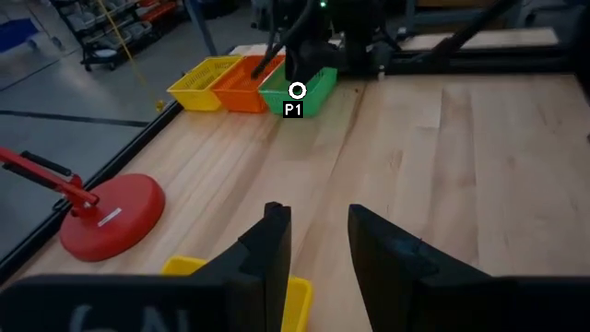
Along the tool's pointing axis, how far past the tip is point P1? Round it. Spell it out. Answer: thirty-nine centimetres
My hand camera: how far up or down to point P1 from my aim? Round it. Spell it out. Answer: up: one centimetre
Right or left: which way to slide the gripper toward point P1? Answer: left
